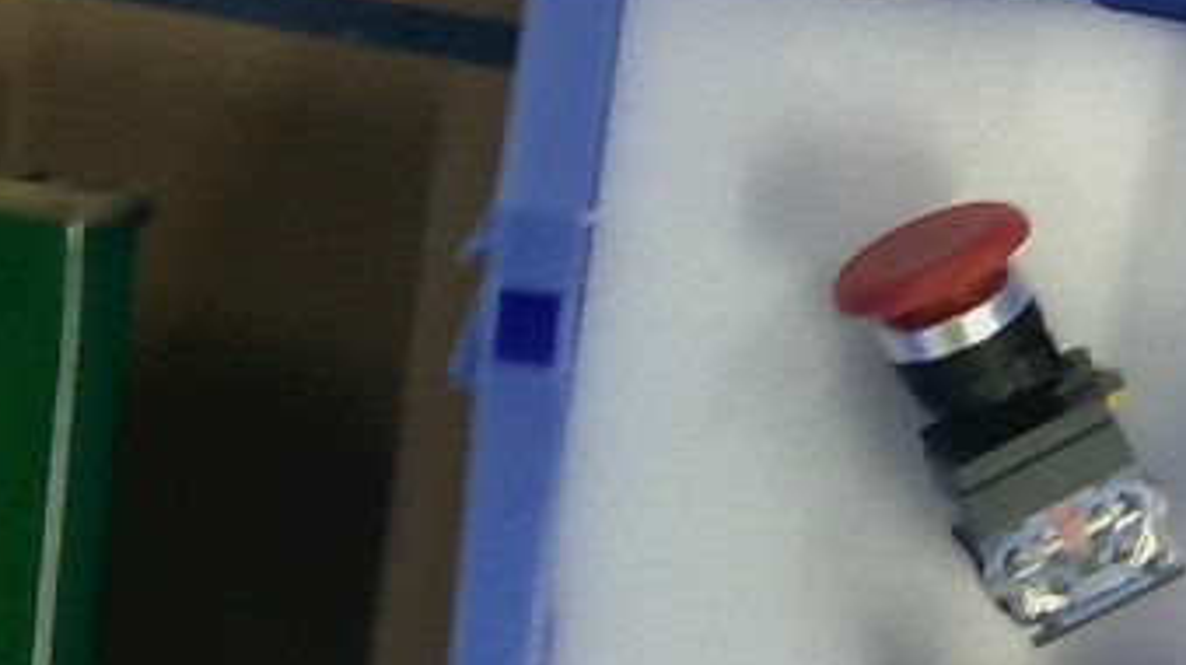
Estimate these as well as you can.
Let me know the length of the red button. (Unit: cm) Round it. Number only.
4

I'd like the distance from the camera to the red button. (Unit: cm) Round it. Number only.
29

